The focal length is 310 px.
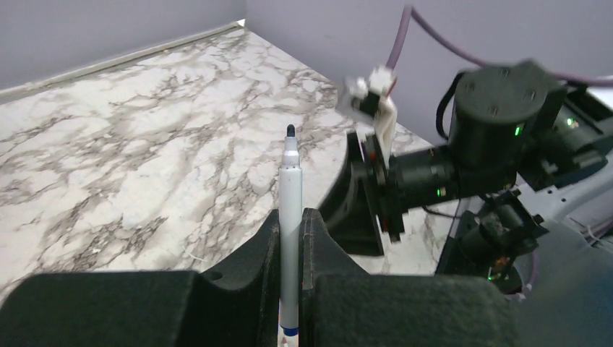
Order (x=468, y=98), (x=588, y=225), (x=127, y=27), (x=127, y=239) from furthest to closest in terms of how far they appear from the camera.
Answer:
(x=588, y=225)
(x=127, y=27)
(x=127, y=239)
(x=468, y=98)

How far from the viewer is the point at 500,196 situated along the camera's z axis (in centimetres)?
48.1

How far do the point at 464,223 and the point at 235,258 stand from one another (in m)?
0.614

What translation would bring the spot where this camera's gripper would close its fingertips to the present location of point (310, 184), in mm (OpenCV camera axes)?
(9, -5, 415)

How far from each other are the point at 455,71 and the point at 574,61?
206 millimetres

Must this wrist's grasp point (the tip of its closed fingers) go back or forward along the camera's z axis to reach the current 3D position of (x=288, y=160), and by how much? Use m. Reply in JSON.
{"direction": "back", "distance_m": 0.033}

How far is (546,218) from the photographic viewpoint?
43.4 cm

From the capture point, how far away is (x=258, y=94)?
0.691m

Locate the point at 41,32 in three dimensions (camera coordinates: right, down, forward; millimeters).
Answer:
(-442, -240, 512)

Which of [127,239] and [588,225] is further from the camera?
[588,225]

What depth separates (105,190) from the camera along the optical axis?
0.442 metres

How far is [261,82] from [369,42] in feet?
0.931

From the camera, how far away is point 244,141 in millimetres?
586

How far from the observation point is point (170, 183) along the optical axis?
1.577 ft

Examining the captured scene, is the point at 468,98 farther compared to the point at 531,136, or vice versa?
the point at 531,136

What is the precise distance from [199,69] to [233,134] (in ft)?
0.686

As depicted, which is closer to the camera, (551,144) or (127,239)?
(551,144)

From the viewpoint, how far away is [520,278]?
0.564m

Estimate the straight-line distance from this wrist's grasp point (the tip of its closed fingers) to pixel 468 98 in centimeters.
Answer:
16.0

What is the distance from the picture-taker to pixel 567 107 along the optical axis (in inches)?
10.73

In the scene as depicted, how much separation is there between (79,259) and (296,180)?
390 mm

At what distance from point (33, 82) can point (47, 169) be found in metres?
0.202

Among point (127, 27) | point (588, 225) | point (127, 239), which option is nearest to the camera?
point (127, 239)

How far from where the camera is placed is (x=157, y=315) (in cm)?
3.1

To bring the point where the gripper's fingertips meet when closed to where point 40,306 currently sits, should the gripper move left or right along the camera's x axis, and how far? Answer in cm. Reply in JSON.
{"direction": "left", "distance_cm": 2.1}

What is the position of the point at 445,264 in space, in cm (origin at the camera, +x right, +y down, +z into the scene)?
(23.2, 14.9, 53.0)

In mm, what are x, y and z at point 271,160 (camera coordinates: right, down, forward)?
(-70, -32, 575)
